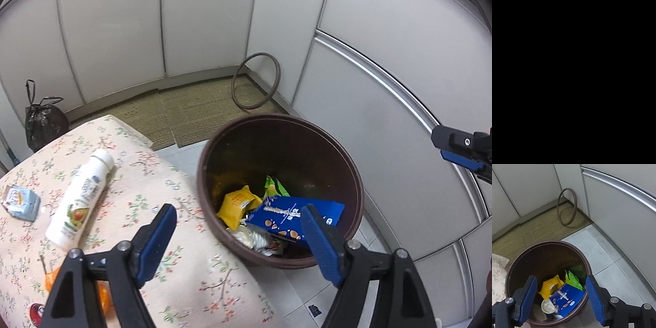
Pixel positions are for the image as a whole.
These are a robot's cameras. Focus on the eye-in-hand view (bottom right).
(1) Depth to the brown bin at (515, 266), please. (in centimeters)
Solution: 34.7 cm
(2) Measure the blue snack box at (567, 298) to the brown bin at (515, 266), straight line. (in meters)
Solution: 0.199 m
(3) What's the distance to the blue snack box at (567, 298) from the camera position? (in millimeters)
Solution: 346 mm
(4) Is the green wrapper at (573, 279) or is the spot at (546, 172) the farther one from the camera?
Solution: The spot at (546, 172)
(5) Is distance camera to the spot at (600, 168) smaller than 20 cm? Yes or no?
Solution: No
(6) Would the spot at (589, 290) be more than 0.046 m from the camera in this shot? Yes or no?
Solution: Yes
